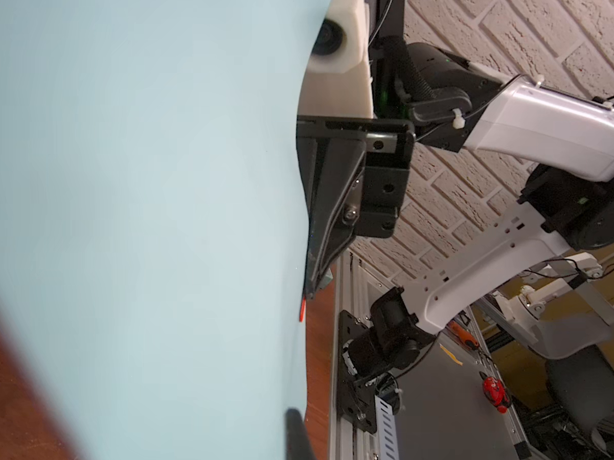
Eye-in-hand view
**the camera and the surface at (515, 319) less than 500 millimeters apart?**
No.

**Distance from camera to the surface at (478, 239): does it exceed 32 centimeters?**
Yes.

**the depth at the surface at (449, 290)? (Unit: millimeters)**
The camera is 468 millimeters from the surface at (449, 290).

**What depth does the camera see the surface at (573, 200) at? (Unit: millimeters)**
388 millimeters, roughly.

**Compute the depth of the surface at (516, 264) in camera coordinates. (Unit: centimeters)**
Its depth is about 43.6 centimeters.

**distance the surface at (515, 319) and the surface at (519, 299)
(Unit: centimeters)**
They're about 8.5 centimeters apart.

